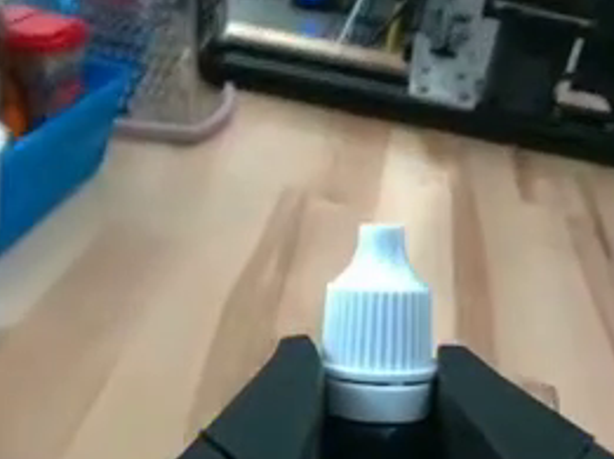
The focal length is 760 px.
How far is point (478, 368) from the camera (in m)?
0.097
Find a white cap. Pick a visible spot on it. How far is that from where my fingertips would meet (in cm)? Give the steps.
Where the fingertips would meet: pixel (373, 375), depth: about 11.0 cm
White cap: pixel (377, 309), depth: about 9.8 cm
Ahead = object depth - fingertip depth = 9.8 - 11.0 = -1.2 cm
Right of the fingertips: about -0.1 cm
Down from the fingertips: about -1.0 cm
Straight-line distance = sqrt(ahead^2 + right^2 + down^2) = sqrt((-1.2)^2 + (-0.1)^2 + (-1.0)^2) = 1.6 cm
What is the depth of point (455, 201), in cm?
46.6
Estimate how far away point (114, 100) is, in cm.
39.9
